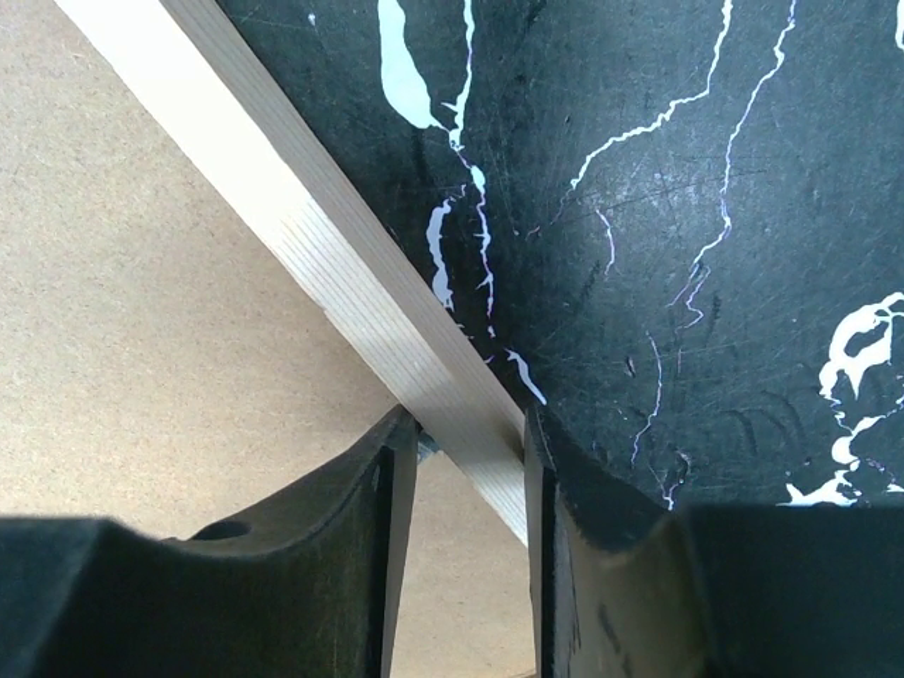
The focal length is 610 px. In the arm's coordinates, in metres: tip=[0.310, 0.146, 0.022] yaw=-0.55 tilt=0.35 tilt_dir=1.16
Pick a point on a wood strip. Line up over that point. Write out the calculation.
Wood strip: pixel (173, 48)
Spot straight below the gripper: (468, 417)
Gap right in the picture ≈ -0.047 m
Gap up in the picture ≈ 0.082 m
Picture right, in the arm's axes = (cos(yaw), sin(yaw)) = (cos(-0.55), sin(-0.55)) = (0.853, -0.523)
Picture up, in the arm's axes = (-sin(yaw), cos(yaw)) = (0.523, 0.853)
Move = gap right × picture right + gap up × picture up = -0.047 × (0.853, -0.523) + 0.082 × (0.523, 0.853) = (0.003, 0.095) m
New position = tip + move = (0.310, 0.146) + (0.003, 0.095) = (0.313, 0.241) m
Distance to move = √(0.003² + 0.095²) = 0.095 m
Lined up already (within 0.02 m)? 0.095 ≥ 0.02, so no
